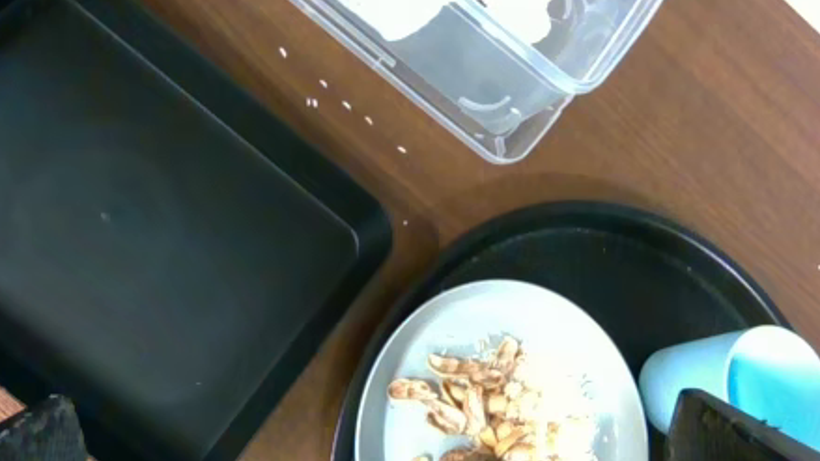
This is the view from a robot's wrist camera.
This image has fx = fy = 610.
**Suppose the robot wants the shallow black tray at (45, 180) to leave its view as fast as possible. Should it rotate the camera right or left?**
Right

**If the shallow black tray at (45, 180) were knocked straight sideways toward the farther of the photo's left and right edges, which edge would it head for, left or right?**
Right

